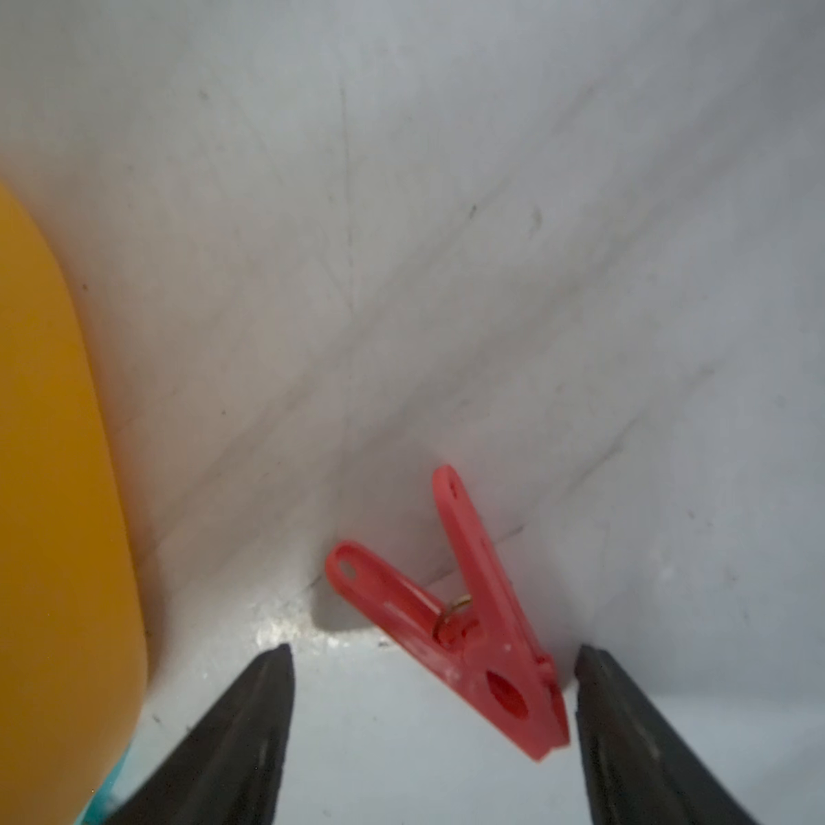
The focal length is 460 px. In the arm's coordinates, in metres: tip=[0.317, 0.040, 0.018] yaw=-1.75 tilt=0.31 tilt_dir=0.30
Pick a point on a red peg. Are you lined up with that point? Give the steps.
Red peg: pixel (476, 636)
Where the gripper would land: (440, 676)
Error right in the picture ≈ 0.007 m
Error up in the picture ≈ 0.010 m
Picture right, in the arm's axes = (cos(yaw), sin(yaw)) = (cos(-1.75), sin(-1.75)) = (-0.178, -0.984)
Picture up, in the arm's axes = (-sin(yaw), cos(yaw)) = (0.984, -0.178)
Move = error right × picture right + error up × picture up = 0.007 × (-0.178, -0.984) + 0.010 × (0.984, -0.178) = (0.009, -0.009) m
New position = tip + move = (0.317, 0.040) + (0.009, -0.009) = (0.326, 0.031) m
Distance to move = √(0.009² + (-0.009)²) = 0.013 m
Lined up (within 0.02 m)? 0.013 < 0.02, so yes
